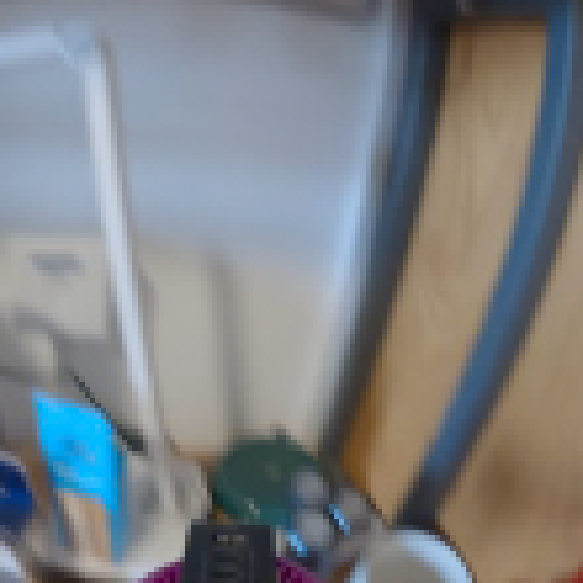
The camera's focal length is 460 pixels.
Using depth, how far is point <262, 2> from point <527, 500>? I need it in metres.
Answer:
0.454 meters
is point <262, 2> closer than 0.2 meters to the camera
(Y/N)
Answer:
N
Report the point-to-point distance between point <479, 188> and point <29, 230>. I need it in metres.
Answer:
0.394 meters
Tell me: point <527, 500> or point <7, 55>, which is nearer the camera?
Answer:
Point <7, 55>
Any idea how far point <7, 55> is from point <34, 527>? I need it in metres.
Answer:
0.320 meters
